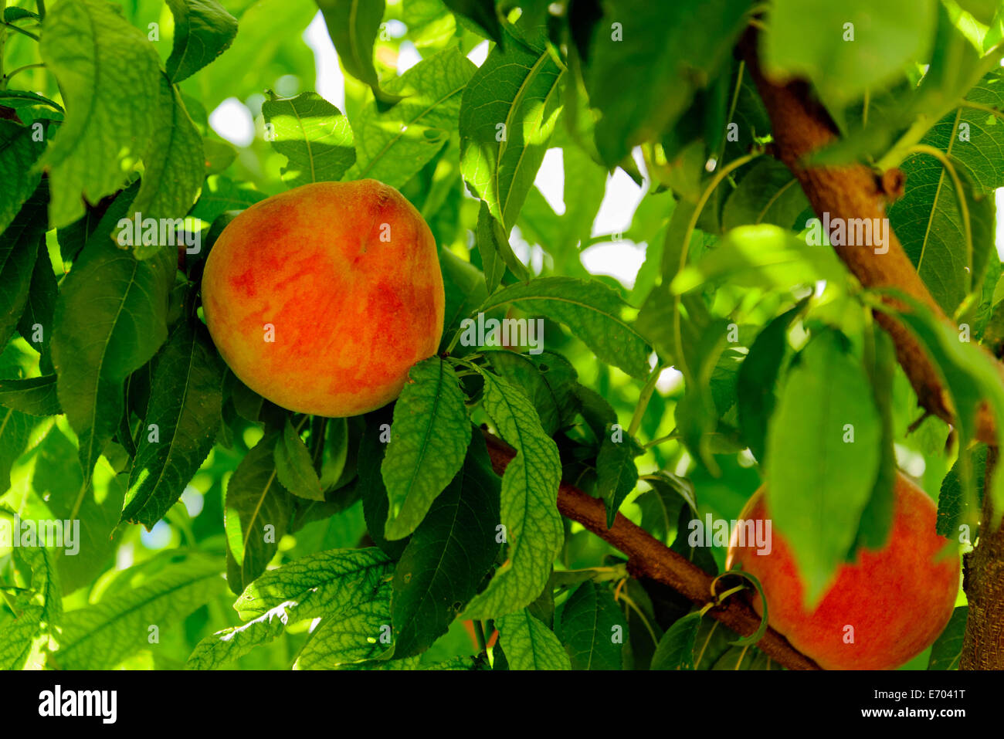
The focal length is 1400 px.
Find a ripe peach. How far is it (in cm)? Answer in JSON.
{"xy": [327, 296], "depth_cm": 42.4}
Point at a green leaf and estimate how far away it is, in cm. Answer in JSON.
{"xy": [106, 331], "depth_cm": 41.0}
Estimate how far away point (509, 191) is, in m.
0.409
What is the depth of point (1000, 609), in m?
0.397
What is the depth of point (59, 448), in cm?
54.9
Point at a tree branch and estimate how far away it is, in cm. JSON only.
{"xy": [659, 564], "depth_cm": 48.3}
